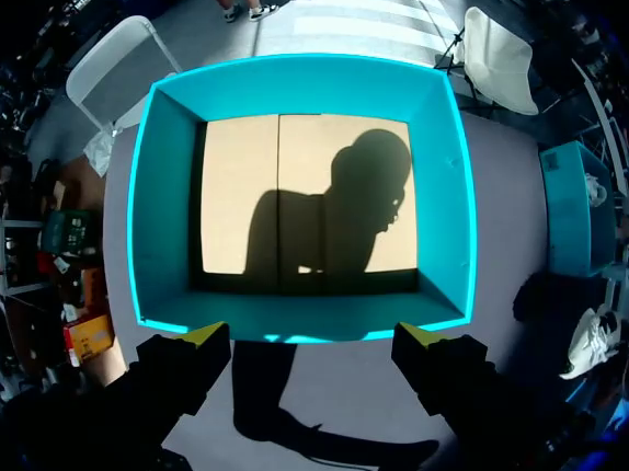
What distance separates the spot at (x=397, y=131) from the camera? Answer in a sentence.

It's about 33.6cm away.

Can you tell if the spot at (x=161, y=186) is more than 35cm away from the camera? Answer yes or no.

No

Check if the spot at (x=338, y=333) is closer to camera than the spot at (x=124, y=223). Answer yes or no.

Yes

